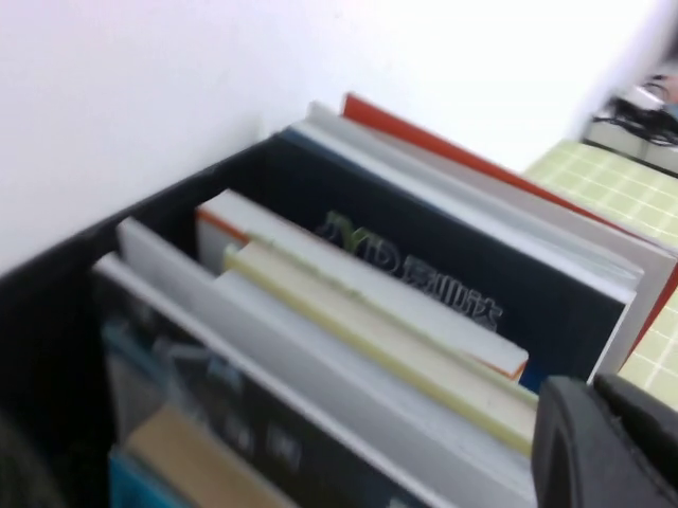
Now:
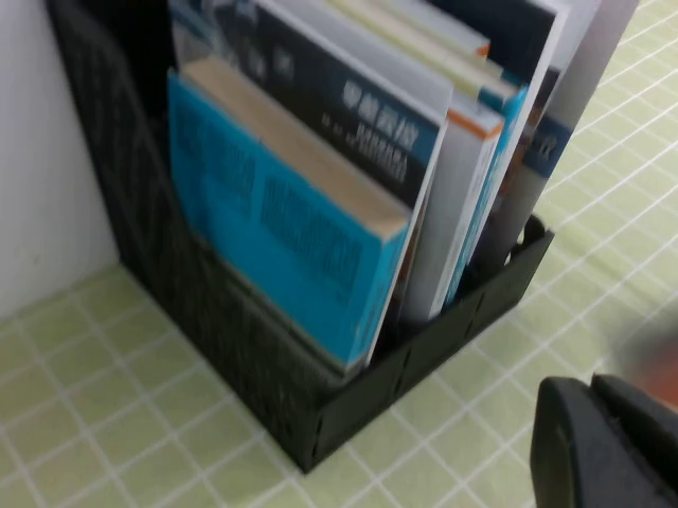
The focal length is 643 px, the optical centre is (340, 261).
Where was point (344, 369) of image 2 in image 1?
out of view
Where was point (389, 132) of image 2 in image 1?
out of view
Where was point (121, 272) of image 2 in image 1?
out of view
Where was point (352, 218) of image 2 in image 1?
out of view
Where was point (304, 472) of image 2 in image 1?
out of view
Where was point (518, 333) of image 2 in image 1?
out of view
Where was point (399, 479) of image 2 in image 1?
out of view
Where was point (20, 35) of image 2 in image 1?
out of view
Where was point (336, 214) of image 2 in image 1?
out of view
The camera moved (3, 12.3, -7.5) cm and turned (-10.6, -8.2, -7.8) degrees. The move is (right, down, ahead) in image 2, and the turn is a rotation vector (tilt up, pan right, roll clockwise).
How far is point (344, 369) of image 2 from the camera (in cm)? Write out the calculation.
In image 1: out of view, so can't triangulate
Estimated depth ≈ 39.1 cm
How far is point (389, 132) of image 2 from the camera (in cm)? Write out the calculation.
In image 1: out of view, so can't triangulate
Estimated depth ≈ 30.6 cm
